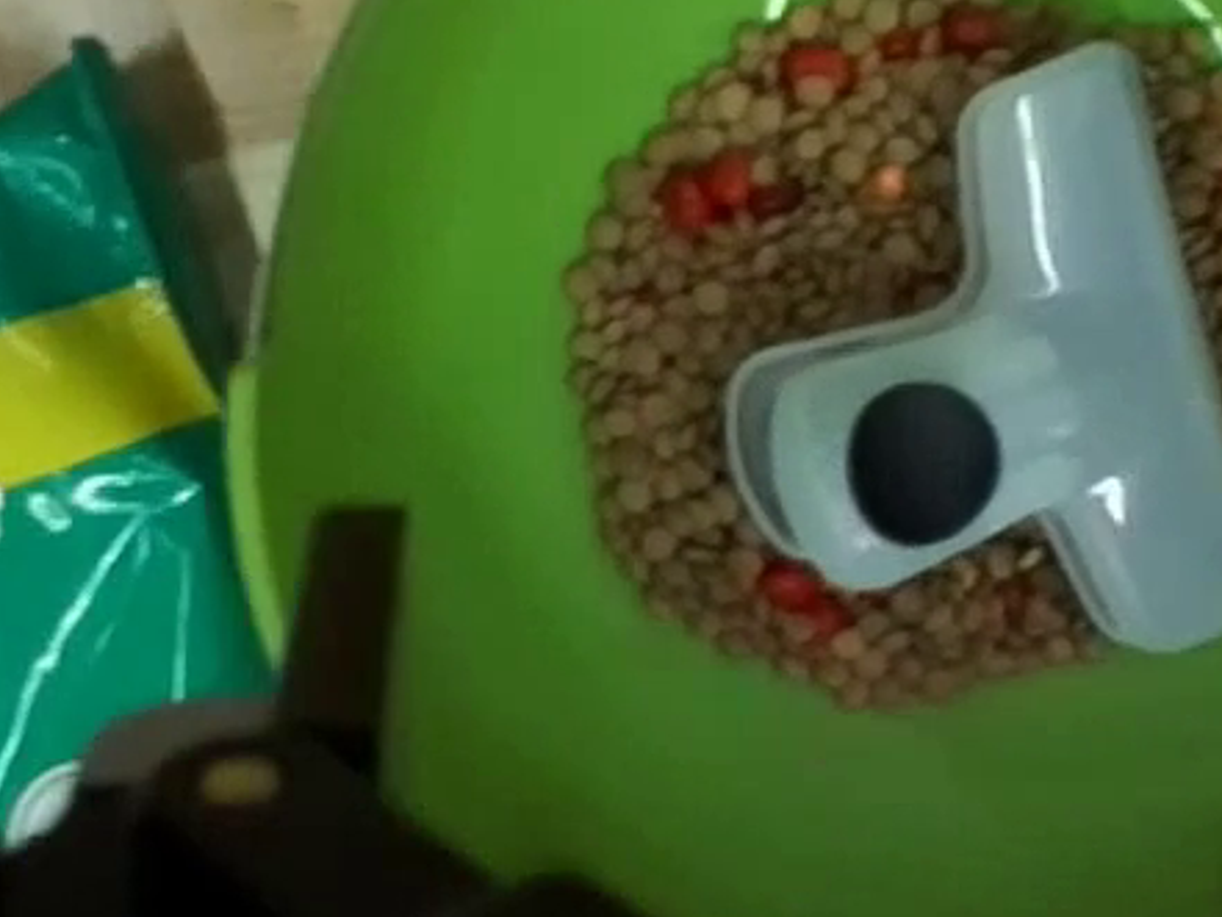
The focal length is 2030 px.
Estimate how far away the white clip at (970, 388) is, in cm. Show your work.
Real size: about 7.1 cm
Edges: (727, 451), (1202, 330)
Size in the image = sqrt((1202 - 727)^2 + (451 - 330)^2) = 490 px
Distance = focal length * real size / size in the image = 2030 * 7.1 / 490 = 29.4 cm
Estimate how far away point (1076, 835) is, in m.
0.31
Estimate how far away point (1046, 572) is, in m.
0.32
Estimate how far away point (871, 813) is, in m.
0.31
